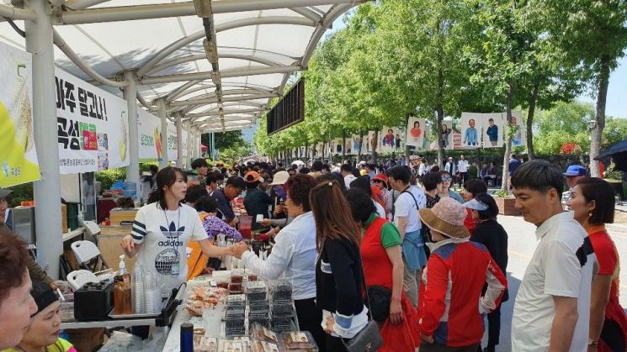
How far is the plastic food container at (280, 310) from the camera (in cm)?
372.7
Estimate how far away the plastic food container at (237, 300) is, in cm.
373.4
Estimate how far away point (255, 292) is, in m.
3.760
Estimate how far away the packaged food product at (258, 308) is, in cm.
372.8
